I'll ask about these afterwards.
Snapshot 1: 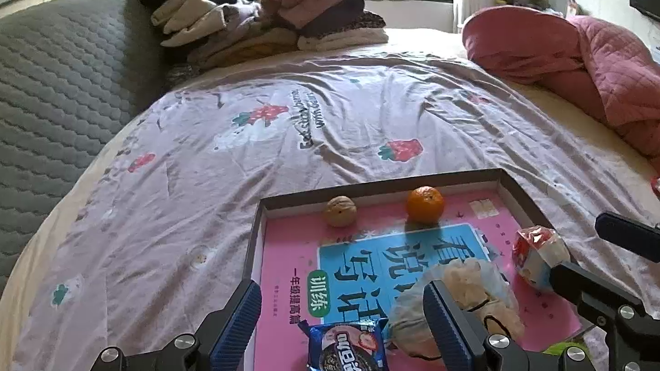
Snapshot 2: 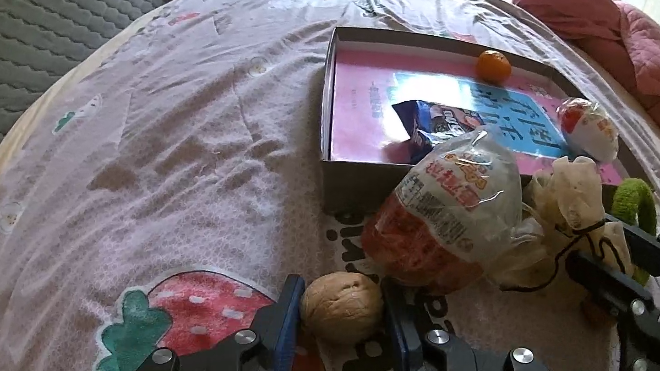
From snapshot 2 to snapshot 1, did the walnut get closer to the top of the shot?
yes
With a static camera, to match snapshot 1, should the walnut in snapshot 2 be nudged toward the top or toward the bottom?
toward the top
